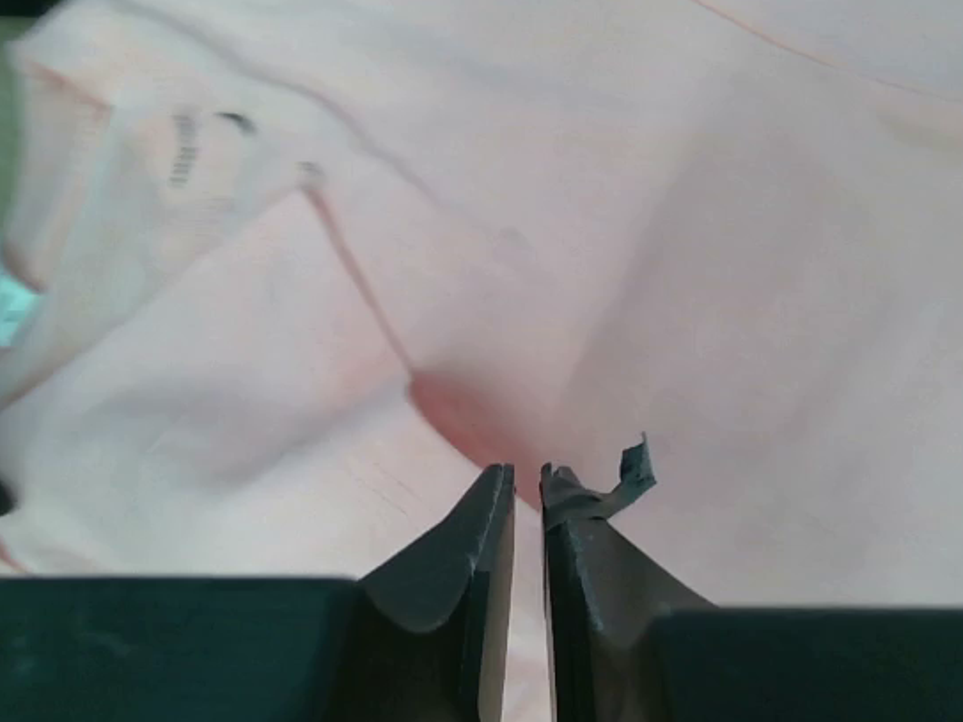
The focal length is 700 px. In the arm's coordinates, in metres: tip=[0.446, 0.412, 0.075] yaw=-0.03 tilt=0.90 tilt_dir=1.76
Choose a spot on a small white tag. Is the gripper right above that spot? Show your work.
Small white tag: at (0, 304)
Where the gripper would land: (576, 463)
Error right in the picture ~ -0.205 m
Error up in the picture ~ 0.050 m
Picture right, in the arm's axes = (cos(yaw), sin(yaw)) = (cos(-0.03), sin(-0.03)) = (1.000, -0.030)
Picture up, in the arm's axes = (-sin(yaw), cos(yaw)) = (0.030, 1.000)
Move = error right * picture right + error up * picture up = -0.205 * (1.000, -0.030) + 0.050 * (0.030, 1.000) = (-0.203, 0.056) m
New position = tip + move = (0.446, 0.412) + (-0.203, 0.056) = (0.243, 0.468) m
Length of the move = sqrt((-0.203)**2 + 0.056**2) = 0.211 m
Lined up (within 0.02 m)? 0.211 >= 0.02, so no
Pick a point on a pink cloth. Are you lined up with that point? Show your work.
Pink cloth: at (774, 226)
Where the gripper would land: (576, 463)
Error right in the picture ~ 0.053 m
Error up in the picture ~ 0.065 m
Picture right, in the arm's axes = (cos(yaw), sin(yaw)) = (cos(-0.03), sin(-0.03)) = (1.000, -0.030)
Picture up, in the arm's axes = (-sin(yaw), cos(yaw)) = (0.030, 1.000)
Move = error right * picture right + error up * picture up = 0.053 * (1.000, -0.030) + 0.065 * (0.030, 1.000) = (0.055, 0.063) m
New position = tip + move = (0.446, 0.412) + (0.055, 0.063) = (0.501, 0.475) m
Length of the move = sqrt(0.055**2 + 0.063**2) = 0.084 m
Lined up (within 0.02 m)? 0.084 >= 0.02, so no
